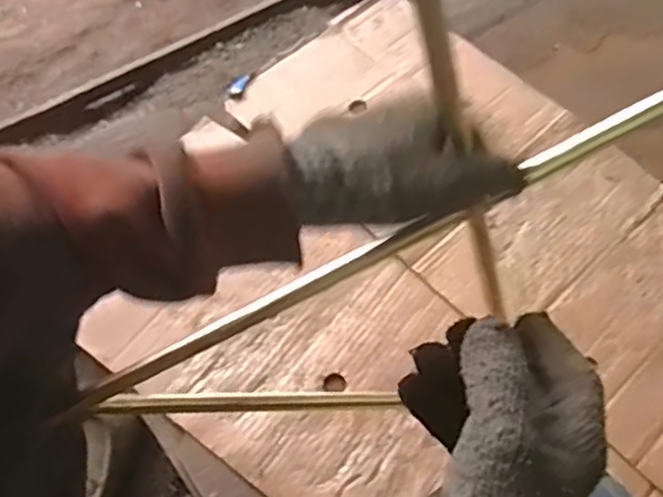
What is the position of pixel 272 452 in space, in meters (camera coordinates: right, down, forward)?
(-0.061, 0.210, 0.690)

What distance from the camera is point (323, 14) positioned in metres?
1.014

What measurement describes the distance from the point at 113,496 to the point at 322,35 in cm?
65.6

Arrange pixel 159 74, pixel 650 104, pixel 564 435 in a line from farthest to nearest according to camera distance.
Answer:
1. pixel 159 74
2. pixel 650 104
3. pixel 564 435

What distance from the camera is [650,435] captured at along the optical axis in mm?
700

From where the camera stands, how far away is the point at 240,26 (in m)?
0.994

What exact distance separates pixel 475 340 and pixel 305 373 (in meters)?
0.423

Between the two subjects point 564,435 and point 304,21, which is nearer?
point 564,435

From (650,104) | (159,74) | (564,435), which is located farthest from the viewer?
(159,74)

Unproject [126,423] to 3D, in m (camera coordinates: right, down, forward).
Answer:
(-0.215, 0.184, 0.709)

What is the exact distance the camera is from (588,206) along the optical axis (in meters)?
0.840

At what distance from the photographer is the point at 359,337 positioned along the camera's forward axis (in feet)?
2.485

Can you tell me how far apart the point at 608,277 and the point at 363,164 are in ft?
1.711

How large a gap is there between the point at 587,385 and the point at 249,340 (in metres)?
0.457

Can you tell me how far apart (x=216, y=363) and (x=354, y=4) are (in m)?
0.574

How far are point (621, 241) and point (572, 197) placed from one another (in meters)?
0.082

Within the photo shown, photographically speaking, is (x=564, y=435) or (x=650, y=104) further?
(x=650, y=104)

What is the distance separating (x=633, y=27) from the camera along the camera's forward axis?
0.962 metres

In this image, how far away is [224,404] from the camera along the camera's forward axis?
55.9 cm

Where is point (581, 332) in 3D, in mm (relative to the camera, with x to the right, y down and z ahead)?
(277, 94, 752)

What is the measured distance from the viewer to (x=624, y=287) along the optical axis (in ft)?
2.553

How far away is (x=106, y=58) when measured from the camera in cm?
102.3
